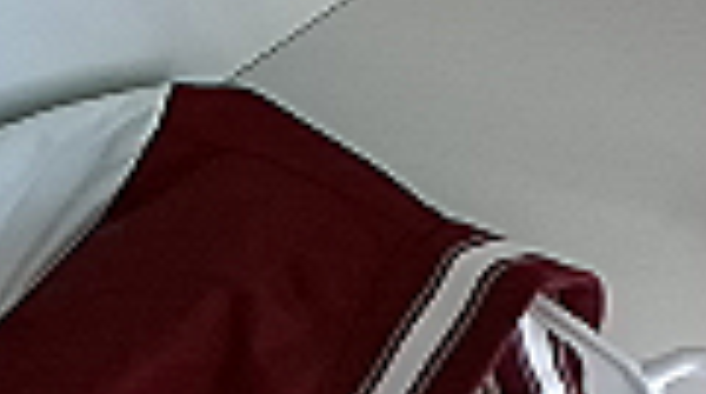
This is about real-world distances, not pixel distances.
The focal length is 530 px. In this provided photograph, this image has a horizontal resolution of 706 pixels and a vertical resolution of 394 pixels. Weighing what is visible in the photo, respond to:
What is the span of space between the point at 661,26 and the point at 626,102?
0.131 ft

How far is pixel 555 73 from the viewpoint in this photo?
271mm

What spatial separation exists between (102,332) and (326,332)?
91 mm

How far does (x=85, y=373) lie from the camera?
19.8 centimetres

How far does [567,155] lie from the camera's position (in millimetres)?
263

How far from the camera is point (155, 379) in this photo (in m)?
0.197

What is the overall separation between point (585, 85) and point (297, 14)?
0.501ft

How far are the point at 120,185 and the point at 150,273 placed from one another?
0.173 feet

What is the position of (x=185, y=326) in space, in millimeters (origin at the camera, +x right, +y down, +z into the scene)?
(-65, 50, 199)

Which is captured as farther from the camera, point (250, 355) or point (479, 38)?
point (479, 38)

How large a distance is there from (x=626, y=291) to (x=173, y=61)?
0.247m

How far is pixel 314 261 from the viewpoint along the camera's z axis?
0.704ft

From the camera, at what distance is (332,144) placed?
247 mm

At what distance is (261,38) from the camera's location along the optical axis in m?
0.294

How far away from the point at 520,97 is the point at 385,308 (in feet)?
0.441

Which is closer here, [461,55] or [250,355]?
[250,355]

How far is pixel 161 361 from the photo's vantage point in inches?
7.77

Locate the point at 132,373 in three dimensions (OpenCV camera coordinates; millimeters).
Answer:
(-86, 69, 196)

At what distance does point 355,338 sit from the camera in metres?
0.204

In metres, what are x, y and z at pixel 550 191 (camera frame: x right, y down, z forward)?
(0.095, -0.002, 0.262)
